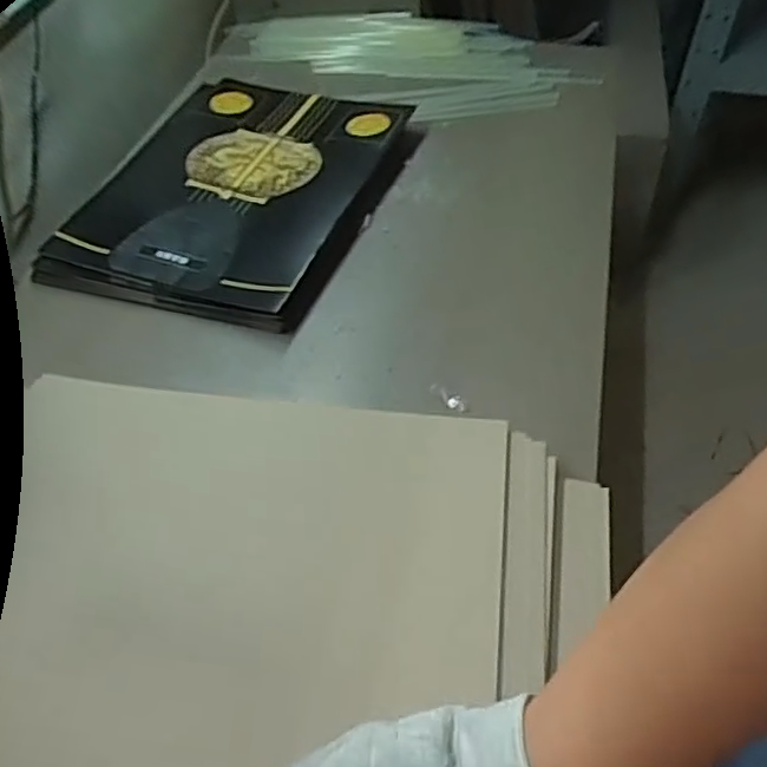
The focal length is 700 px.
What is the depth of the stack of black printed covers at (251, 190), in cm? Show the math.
Endpoints: (33, 281), (413, 109)
True size: about 47.3 cm
Size in the image = sqrt((413 - 33)^2 + (281 - 109)^2) = 417 px
Depth = focal length * true size / size in the image = 700 * 47.3 / 417 = 79.4 cm
